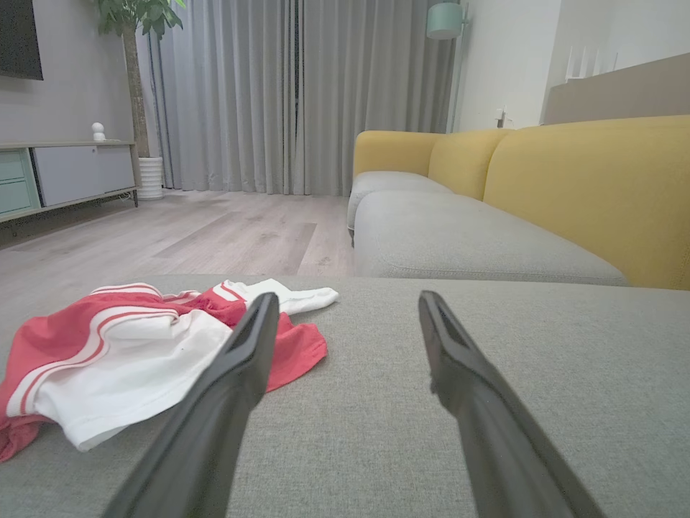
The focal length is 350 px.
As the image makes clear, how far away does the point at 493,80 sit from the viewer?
2467 millimetres

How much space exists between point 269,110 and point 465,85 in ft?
6.177

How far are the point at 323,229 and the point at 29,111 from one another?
1.980 m

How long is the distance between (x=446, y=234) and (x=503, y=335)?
52.2 cm

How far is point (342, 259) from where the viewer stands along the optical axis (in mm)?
1830

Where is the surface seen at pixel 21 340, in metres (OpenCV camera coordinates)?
(-0.243, 0.061, 0.254)

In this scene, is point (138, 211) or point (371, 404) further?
point (138, 211)

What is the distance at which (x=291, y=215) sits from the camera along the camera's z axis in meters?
2.779

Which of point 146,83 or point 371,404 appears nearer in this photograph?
point 371,404

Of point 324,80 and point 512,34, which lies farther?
point 324,80

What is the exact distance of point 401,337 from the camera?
0.348m

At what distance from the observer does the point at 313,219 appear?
2712mm

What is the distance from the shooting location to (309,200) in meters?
3.483

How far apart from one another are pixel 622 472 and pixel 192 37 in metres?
4.272

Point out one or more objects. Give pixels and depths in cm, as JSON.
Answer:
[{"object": "garment", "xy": [131, 352], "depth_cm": 25.1}]

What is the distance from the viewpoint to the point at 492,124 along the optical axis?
2.443m

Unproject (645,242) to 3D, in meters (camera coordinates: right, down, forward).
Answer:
(0.660, -0.036, 0.752)

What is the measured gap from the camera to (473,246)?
781 mm
